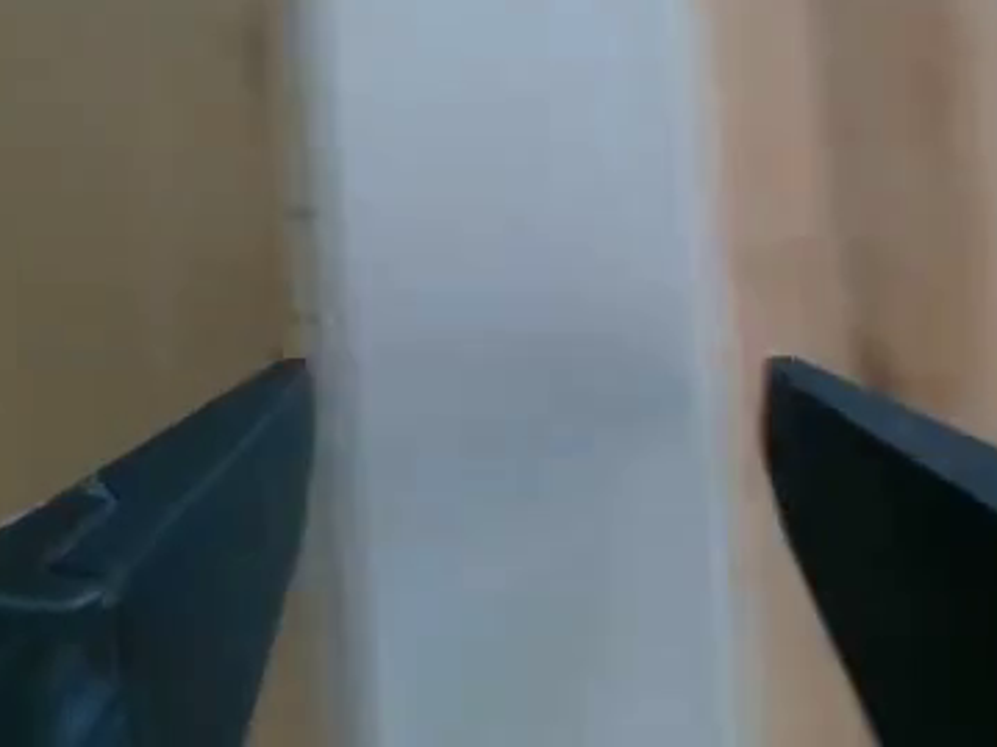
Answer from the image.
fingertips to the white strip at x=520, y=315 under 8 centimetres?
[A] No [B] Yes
B

